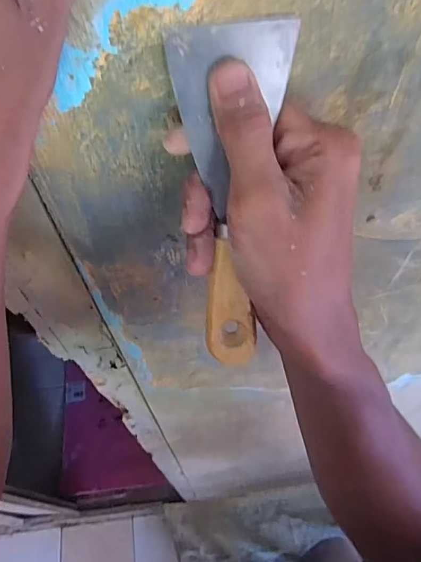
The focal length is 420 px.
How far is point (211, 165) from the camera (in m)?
0.203
